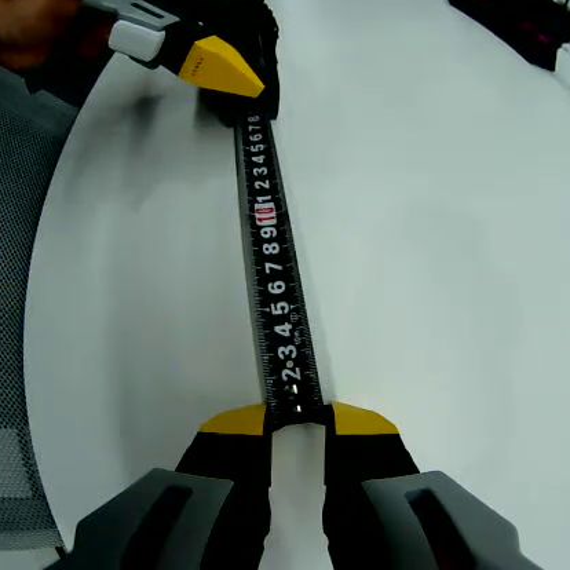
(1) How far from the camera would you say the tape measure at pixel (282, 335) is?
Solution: 11.7cm
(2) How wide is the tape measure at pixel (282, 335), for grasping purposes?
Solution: 2.3cm
